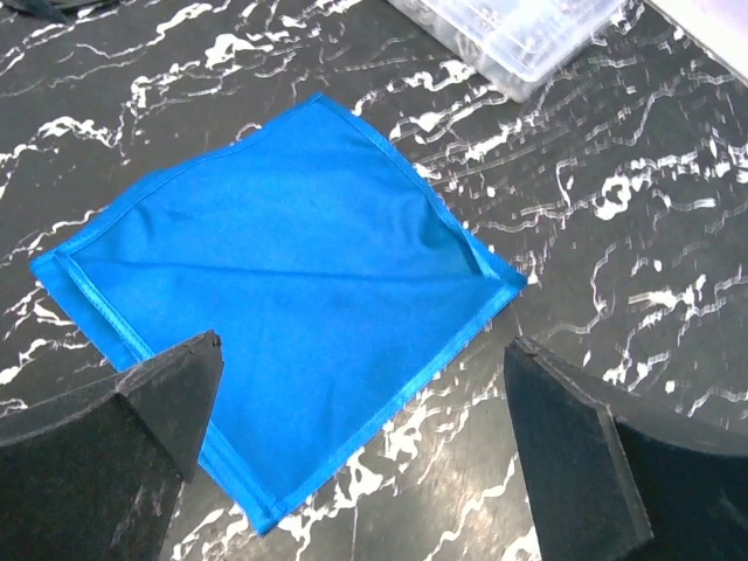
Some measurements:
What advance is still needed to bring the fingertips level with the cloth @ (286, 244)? 7.0 inches
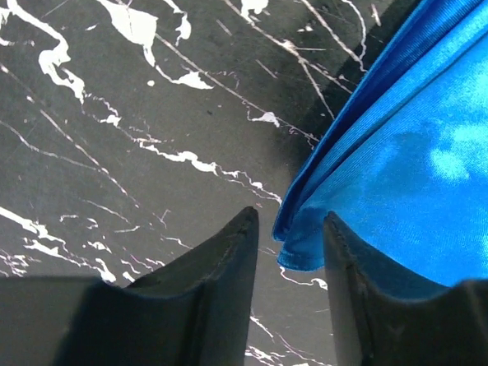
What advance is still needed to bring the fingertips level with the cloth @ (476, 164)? 0.4 inches
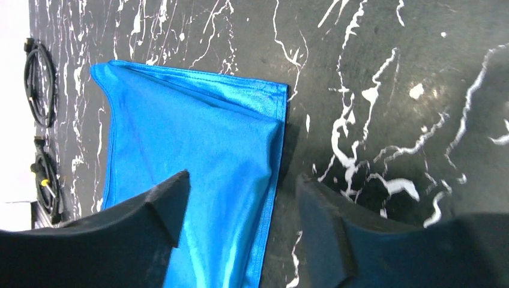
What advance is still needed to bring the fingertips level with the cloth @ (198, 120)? 2.9 inches
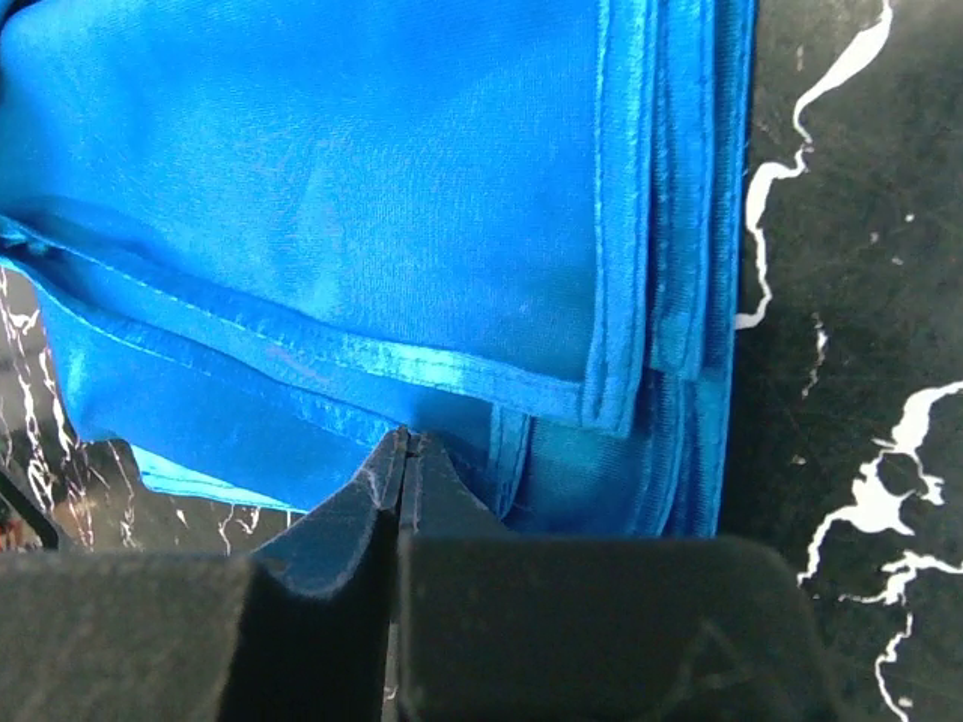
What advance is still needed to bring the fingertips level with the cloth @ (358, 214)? 1.4 inches
